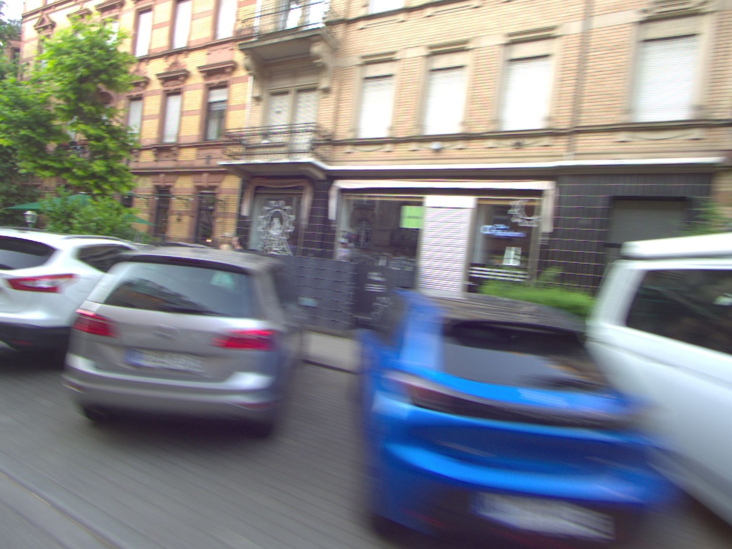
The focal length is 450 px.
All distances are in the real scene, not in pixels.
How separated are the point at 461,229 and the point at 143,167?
13516 millimetres

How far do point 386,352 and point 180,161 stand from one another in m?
16.3

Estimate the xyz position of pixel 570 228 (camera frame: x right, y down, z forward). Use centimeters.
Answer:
(476, -103, 1082)

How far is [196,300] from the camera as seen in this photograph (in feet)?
11.2

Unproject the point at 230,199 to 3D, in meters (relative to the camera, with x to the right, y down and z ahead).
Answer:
(-4.83, -2.57, 15.89)

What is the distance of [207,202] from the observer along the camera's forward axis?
18.6 meters

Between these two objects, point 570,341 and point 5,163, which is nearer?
point 570,341

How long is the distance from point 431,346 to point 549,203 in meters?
9.44

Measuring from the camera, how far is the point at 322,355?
7496mm

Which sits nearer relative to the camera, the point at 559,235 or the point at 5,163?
the point at 559,235

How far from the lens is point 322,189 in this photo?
13.9 m

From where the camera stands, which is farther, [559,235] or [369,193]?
[369,193]

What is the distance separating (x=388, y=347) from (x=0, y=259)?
14.5 feet

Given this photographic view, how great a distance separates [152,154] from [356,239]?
9684mm

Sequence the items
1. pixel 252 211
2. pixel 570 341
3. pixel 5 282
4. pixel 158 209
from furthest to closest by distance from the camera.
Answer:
pixel 158 209, pixel 252 211, pixel 5 282, pixel 570 341

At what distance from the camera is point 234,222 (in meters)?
15.8

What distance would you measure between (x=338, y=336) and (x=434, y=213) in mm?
4678

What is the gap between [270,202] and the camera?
14.8 m

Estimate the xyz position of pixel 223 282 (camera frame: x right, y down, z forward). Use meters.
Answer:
(-1.15, 0.07, 3.58)

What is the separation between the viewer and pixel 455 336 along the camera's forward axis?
108 inches

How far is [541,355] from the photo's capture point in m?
2.68

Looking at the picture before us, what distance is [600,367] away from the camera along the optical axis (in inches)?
105

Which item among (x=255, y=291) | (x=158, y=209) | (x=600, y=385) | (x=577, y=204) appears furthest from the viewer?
(x=158, y=209)
